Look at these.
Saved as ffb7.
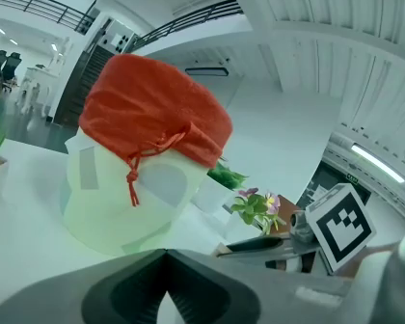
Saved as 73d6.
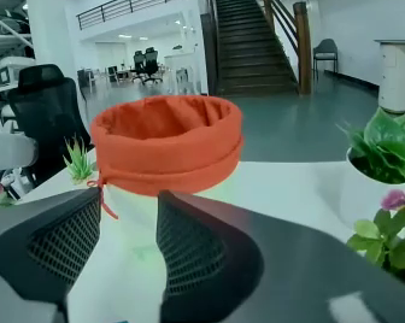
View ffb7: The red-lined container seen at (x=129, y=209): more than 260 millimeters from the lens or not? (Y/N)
N
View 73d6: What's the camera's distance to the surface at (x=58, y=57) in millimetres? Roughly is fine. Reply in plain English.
Approximately 937 millimeters.
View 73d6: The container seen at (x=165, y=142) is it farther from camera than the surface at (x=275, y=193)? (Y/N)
N
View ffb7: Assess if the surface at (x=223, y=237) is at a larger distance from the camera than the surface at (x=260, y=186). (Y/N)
N
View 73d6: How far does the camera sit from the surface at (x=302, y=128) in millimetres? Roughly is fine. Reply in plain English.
It's 1867 millimeters away.
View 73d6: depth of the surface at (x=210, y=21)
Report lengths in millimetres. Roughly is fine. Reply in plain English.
The surface at (x=210, y=21) sits about 2176 millimeters away.
